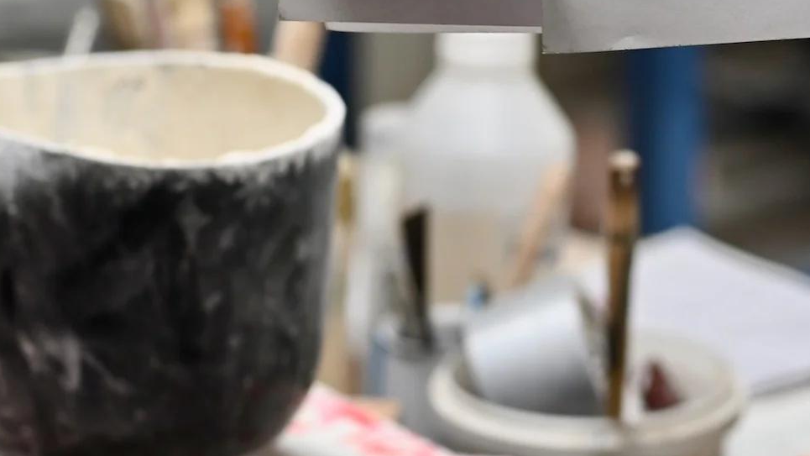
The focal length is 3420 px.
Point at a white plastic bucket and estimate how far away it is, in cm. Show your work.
Position in the image: (598, 440)
Opposite edges: (434, 437), (743, 413)
Size in pixels = sqrt((743 - 434)**2 + (437 - 413)**2) = 310 px
Physical size ~ 14.4 cm
Distance from the camera = focal length * physical size / size in pixels = 3420 * 14.4 / 310 = 158.9 cm
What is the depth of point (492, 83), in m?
1.899
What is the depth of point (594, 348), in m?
1.642
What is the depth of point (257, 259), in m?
1.406
